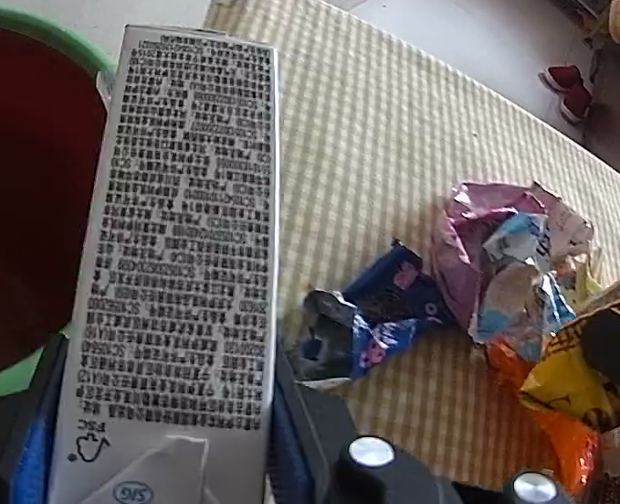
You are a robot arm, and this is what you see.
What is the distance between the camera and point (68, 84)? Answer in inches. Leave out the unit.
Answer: 11
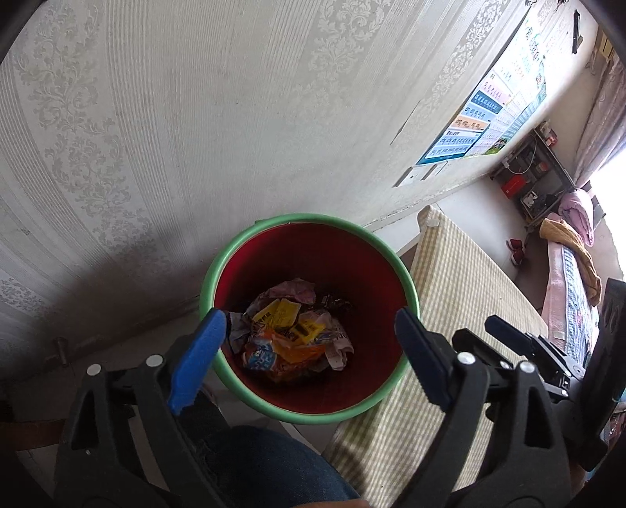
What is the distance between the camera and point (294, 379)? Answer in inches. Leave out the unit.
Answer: 13
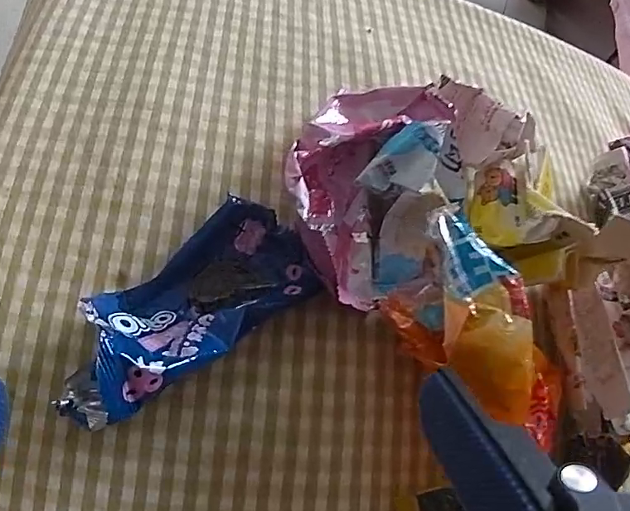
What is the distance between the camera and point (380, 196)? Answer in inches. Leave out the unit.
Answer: 9
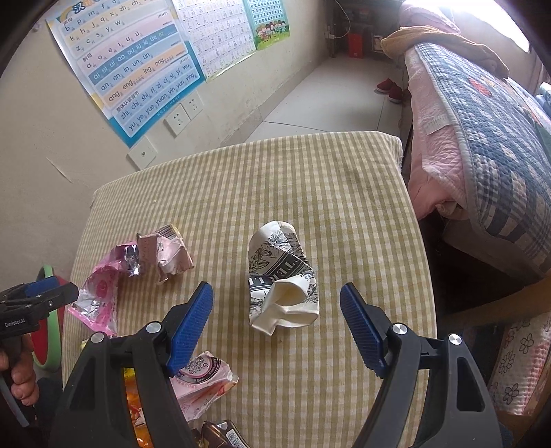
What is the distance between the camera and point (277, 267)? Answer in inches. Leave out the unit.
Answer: 6
